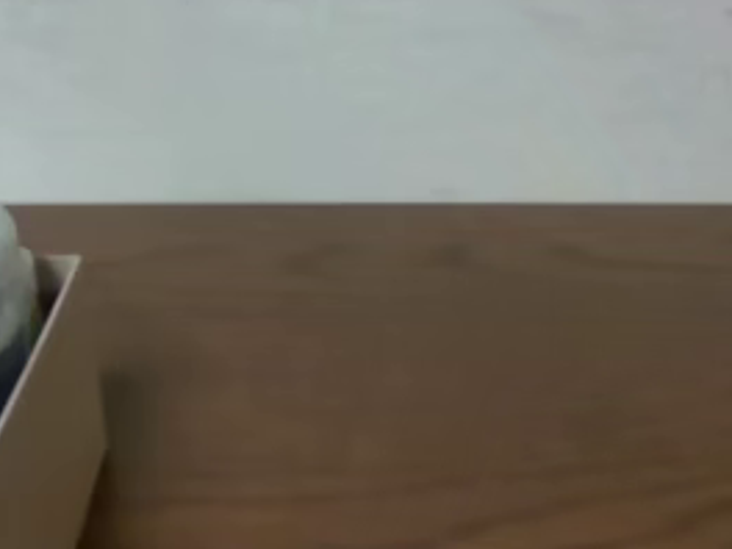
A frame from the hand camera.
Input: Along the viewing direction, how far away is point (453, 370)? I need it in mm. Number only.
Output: 445
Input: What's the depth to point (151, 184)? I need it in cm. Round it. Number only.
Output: 60
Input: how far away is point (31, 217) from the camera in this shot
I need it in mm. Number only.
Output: 587
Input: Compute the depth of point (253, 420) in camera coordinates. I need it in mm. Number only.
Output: 403
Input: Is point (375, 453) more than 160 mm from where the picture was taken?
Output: yes
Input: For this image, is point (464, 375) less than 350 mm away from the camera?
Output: no
